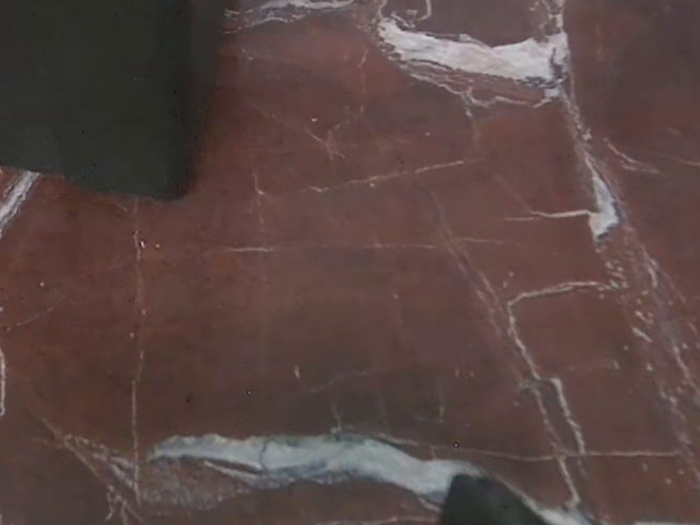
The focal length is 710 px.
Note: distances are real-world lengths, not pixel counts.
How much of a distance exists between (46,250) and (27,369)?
0.123 ft

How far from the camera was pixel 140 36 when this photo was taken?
16.5cm

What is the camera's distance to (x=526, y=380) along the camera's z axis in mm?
225

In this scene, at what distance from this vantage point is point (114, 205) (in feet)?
0.75

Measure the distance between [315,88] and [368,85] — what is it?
0.75 inches

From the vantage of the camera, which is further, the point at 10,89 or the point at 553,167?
the point at 553,167

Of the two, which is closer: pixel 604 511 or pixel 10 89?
pixel 10 89

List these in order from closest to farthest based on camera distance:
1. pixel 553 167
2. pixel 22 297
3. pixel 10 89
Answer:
pixel 10 89, pixel 22 297, pixel 553 167

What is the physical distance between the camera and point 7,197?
222 millimetres

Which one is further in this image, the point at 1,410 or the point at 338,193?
the point at 338,193

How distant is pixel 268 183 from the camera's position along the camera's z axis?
24.3 cm

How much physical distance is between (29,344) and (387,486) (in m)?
0.10

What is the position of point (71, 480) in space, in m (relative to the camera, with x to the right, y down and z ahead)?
(-0.071, 0.053, 0.184)

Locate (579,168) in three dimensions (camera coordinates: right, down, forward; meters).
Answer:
(0.069, -0.031, 0.267)

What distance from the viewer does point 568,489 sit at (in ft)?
0.69

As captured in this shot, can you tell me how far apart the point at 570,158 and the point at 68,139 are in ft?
0.54

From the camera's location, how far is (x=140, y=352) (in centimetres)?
20.5

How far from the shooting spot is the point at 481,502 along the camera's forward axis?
105mm

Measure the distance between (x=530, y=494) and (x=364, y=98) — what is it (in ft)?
0.41

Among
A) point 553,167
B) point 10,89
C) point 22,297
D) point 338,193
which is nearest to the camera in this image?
point 10,89

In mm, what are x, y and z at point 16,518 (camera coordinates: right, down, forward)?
(-82, 61, 177)

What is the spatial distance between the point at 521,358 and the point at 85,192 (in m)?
0.14

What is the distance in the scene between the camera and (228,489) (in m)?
0.19
